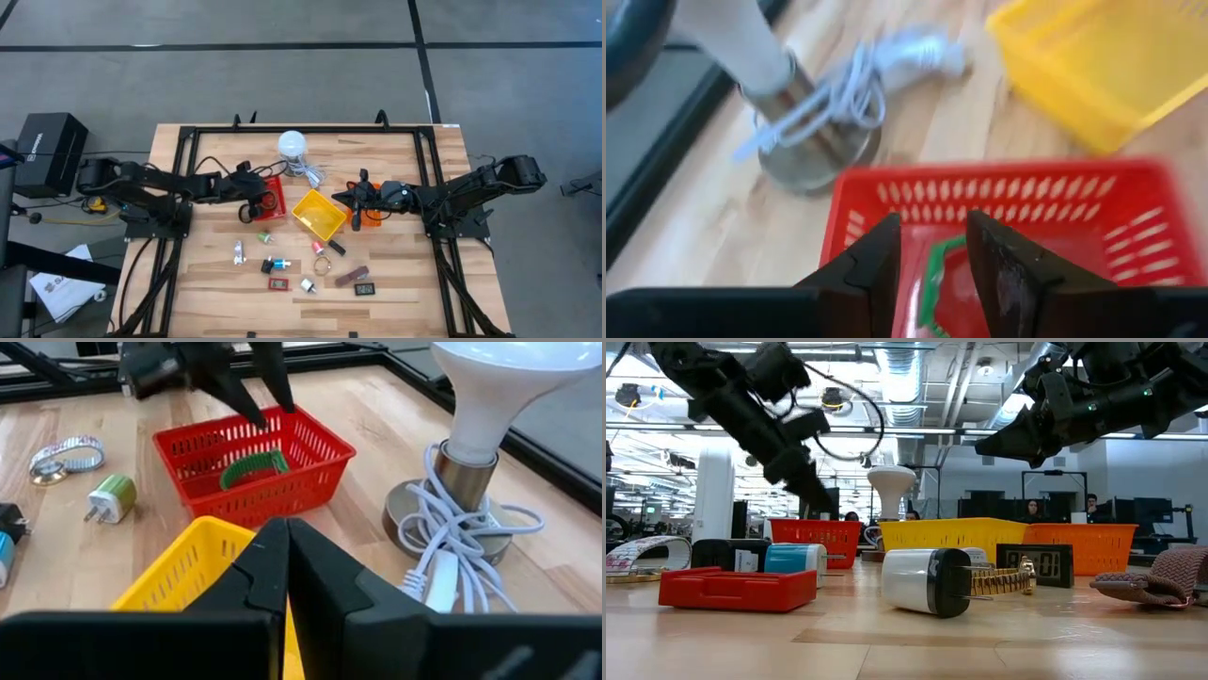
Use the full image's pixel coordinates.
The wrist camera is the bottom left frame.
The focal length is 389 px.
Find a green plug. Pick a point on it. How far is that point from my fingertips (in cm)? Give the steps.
Where the fingertips would meet: at (288, 534), depth ~ 10.9 cm
Green plug: at (111, 500), depth ~ 33.0 cm
Ahead = object depth - fingertip depth = 33.0 - 10.9 = 22.1 cm
Right of the fingertips ~ -12.8 cm
Down from the fingertips ~ 0.8 cm
Straight-line distance = sqrt(ahead**2 + right**2 + down**2) = sqrt(22.1**2 + (-12.8)**2 + 0.8**2) = 25.6 cm
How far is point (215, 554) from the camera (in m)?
0.27
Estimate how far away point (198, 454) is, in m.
0.38
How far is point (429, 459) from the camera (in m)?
0.31
